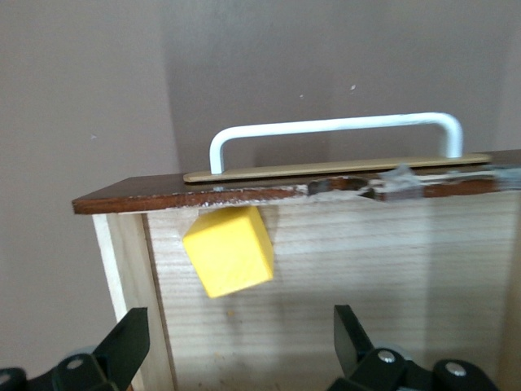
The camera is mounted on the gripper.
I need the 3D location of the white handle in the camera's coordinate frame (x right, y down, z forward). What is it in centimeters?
[11.7, -4.9, 20.1]
